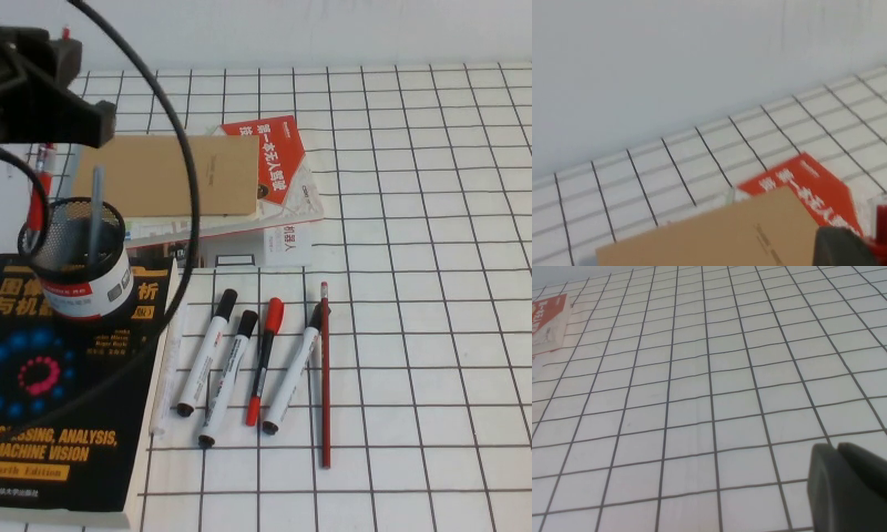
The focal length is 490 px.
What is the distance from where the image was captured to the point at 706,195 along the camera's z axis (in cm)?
55.6

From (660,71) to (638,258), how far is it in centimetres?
22.3

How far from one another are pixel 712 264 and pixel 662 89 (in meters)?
0.24

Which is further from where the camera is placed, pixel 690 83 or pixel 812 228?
pixel 690 83

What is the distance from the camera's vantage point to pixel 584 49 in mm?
520

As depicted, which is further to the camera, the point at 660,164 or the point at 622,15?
the point at 660,164

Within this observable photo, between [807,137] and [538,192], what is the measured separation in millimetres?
338

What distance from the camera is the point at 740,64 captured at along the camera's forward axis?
2.021ft

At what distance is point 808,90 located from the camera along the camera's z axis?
691mm

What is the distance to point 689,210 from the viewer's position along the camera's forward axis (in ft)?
1.77

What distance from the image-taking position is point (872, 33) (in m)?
0.67

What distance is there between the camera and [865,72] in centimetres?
71.0

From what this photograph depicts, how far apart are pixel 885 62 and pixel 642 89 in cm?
35.5

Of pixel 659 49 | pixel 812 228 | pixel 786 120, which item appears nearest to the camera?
pixel 812 228

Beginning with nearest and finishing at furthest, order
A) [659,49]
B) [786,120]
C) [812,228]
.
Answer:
[812,228] → [659,49] → [786,120]

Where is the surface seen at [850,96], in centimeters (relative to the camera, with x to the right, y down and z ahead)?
(19.0, -4.8, 67.2)

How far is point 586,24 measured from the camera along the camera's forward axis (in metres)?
0.50

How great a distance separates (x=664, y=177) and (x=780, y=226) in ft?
0.56

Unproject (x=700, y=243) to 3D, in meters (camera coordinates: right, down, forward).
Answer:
(-0.009, 0.108, 0.470)

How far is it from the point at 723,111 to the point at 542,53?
24.8 cm

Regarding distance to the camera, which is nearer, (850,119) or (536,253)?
(536,253)

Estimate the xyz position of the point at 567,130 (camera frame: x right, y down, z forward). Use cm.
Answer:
(-16.9, -0.3, 58.0)

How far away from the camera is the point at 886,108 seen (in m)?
0.64
